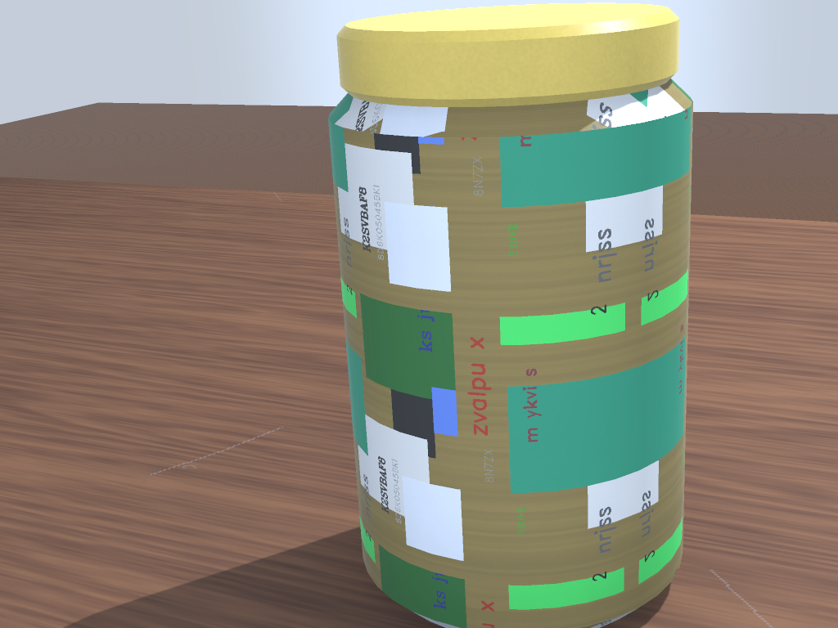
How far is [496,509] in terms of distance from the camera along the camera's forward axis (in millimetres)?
246

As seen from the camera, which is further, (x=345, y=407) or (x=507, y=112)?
(x=345, y=407)

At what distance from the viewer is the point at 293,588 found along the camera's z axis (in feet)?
0.951

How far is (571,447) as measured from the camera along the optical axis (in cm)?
24.2

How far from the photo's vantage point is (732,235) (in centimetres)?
58.8

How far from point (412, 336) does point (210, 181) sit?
12.815 feet

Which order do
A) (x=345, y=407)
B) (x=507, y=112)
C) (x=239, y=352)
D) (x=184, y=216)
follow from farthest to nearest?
(x=184, y=216), (x=239, y=352), (x=345, y=407), (x=507, y=112)

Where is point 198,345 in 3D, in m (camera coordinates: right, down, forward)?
(-0.092, 0.013, 0.471)

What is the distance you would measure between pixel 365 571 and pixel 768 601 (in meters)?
0.101

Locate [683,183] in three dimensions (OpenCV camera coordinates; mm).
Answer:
(57, -28, 244)

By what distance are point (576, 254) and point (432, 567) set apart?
81 millimetres

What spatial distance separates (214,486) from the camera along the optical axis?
0.347 metres

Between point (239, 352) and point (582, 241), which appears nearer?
point (582, 241)

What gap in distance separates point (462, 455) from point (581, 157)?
2.72 inches

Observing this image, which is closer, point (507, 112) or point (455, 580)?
point (507, 112)

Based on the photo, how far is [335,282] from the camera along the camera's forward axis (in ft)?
1.794

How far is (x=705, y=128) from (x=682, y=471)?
444.5 cm

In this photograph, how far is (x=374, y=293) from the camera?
24.6 centimetres

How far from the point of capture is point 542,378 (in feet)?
0.773

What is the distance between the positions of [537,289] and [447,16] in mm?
72

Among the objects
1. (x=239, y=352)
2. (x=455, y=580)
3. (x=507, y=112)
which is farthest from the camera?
(x=239, y=352)

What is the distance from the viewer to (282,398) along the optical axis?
0.411 m

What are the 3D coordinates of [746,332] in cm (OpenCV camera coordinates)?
(13.1, 0.7, 45.0)
